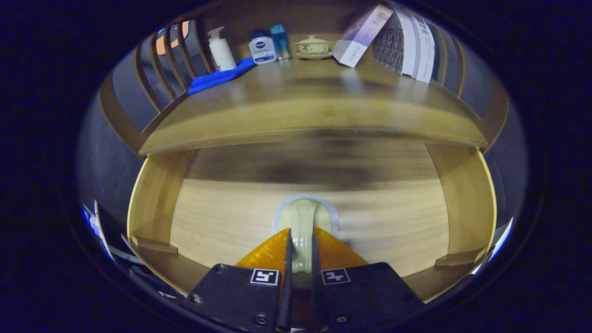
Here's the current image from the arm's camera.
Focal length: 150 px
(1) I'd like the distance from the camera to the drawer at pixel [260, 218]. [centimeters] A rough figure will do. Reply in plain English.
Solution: 20 centimeters from the camera.
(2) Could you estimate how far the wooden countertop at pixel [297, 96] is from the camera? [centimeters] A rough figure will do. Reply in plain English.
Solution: It's 14 centimeters away.
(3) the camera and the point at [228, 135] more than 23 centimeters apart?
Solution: No
